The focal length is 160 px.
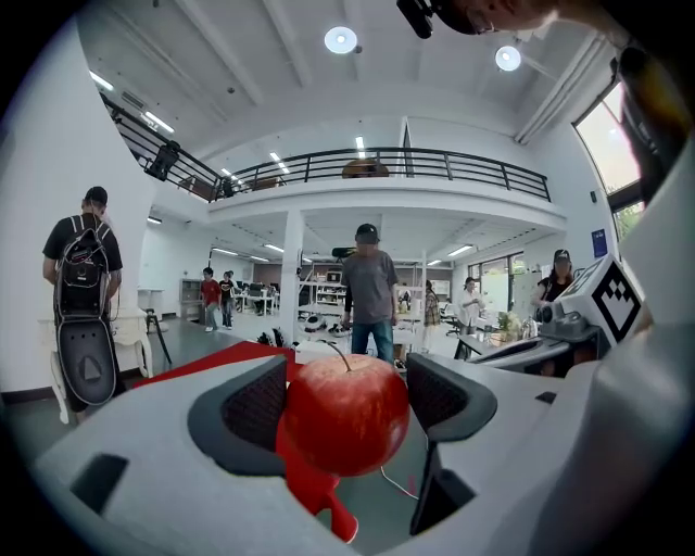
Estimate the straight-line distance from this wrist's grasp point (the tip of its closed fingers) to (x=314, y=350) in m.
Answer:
0.710

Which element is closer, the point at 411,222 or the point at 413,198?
the point at 413,198

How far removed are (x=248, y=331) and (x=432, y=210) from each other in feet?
15.633

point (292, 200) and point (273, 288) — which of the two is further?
point (273, 288)

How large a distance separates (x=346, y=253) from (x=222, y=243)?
5481mm

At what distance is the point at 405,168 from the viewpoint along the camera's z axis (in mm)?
2803

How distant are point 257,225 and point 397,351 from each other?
436.0 cm

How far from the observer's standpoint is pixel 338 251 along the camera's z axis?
8.147ft

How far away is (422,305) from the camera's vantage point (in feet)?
7.343

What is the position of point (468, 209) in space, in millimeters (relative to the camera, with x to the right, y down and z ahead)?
(1900, -1049, 2132)

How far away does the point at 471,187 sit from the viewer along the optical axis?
2.060 meters

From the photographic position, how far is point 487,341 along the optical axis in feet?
3.411

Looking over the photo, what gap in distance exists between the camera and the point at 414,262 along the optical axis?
7.838ft

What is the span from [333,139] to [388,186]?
396.4 centimetres

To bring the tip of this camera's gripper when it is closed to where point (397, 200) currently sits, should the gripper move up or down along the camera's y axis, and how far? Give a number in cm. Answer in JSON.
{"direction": "up", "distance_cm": 120.6}

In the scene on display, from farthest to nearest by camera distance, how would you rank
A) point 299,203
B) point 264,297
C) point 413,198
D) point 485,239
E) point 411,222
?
point 264,297, point 485,239, point 411,222, point 299,203, point 413,198

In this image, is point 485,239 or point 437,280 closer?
point 485,239

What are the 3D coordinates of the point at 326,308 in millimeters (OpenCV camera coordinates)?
(-358, 559, 2691)

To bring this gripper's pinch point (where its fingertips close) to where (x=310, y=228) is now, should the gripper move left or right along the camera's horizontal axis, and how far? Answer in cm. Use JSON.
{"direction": "left", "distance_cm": 99.5}

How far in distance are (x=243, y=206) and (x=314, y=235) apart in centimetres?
210.9

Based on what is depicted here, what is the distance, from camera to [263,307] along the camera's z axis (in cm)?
621.2

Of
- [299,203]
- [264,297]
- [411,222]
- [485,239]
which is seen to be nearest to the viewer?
[299,203]

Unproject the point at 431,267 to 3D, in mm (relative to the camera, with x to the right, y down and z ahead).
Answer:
(3444, -325, 6287)

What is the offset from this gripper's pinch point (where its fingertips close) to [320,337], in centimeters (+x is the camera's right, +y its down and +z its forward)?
(-43.0, 92.0, 236.1)

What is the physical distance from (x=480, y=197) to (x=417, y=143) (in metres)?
1.732

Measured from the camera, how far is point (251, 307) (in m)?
6.202

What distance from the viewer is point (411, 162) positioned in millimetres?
2680
